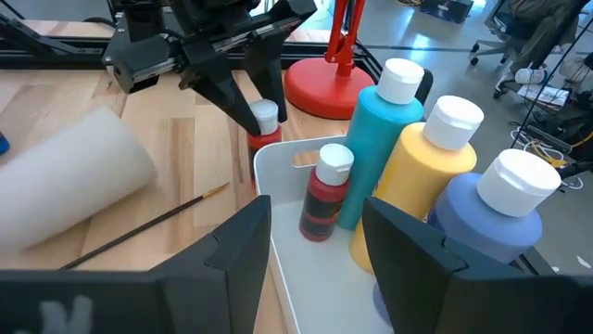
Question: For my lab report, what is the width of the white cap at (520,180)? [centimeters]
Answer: I'd put it at 3 cm.

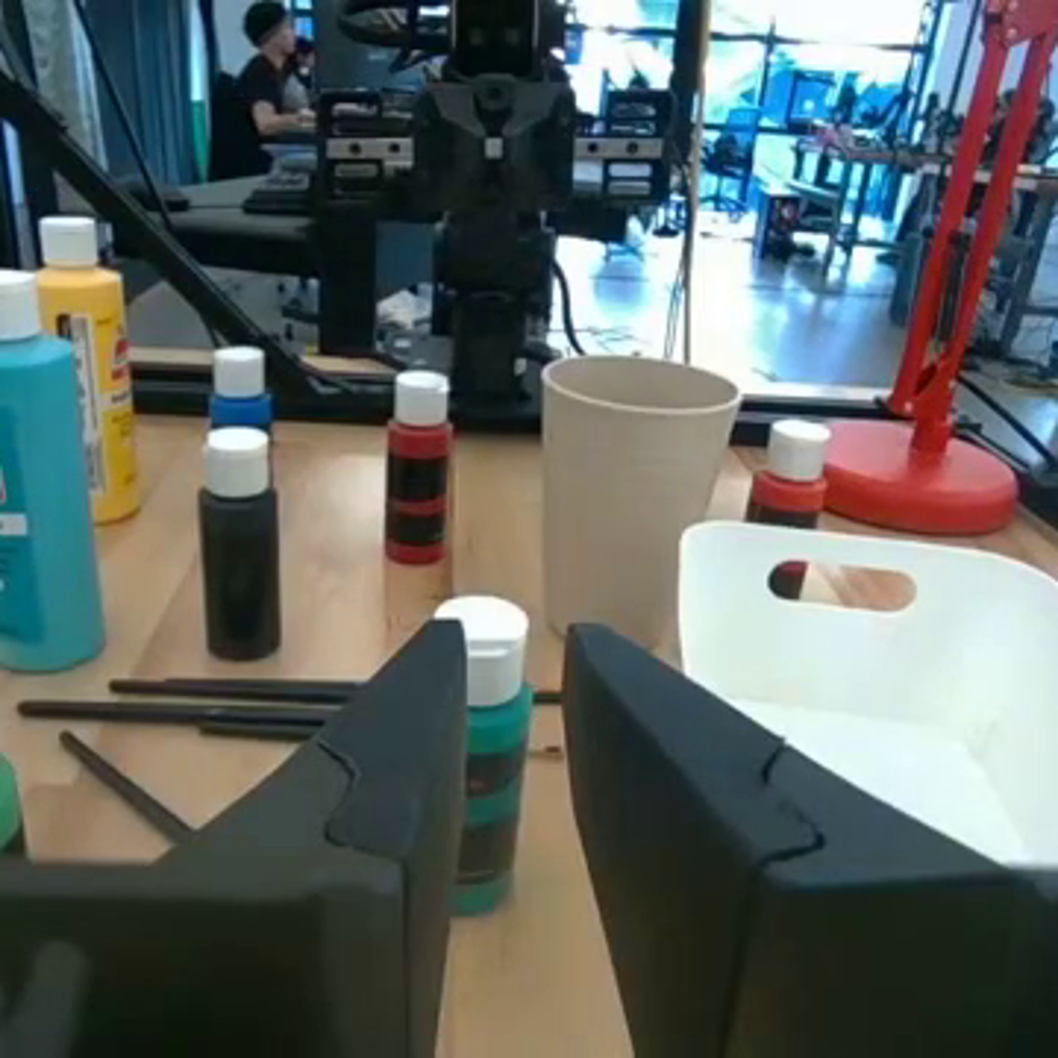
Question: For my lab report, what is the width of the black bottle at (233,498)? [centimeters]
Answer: I'd put it at 3 cm.

